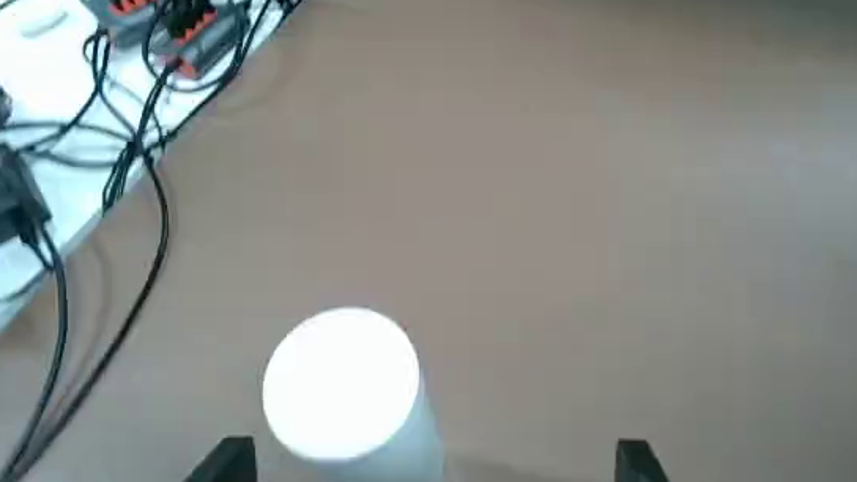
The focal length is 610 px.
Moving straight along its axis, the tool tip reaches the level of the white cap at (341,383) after 7.3 centimetres.
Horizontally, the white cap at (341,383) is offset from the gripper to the left.
